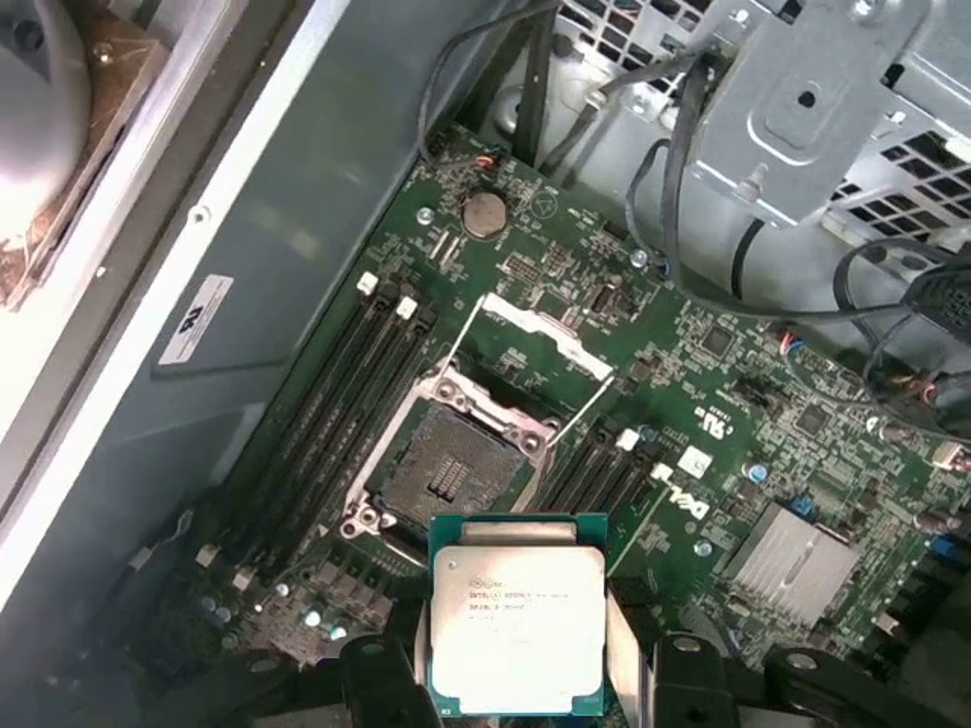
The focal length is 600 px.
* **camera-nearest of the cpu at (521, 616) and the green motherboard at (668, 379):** the cpu
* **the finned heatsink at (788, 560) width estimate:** 0.048 metres
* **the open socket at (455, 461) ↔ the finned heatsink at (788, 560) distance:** 0.162 metres
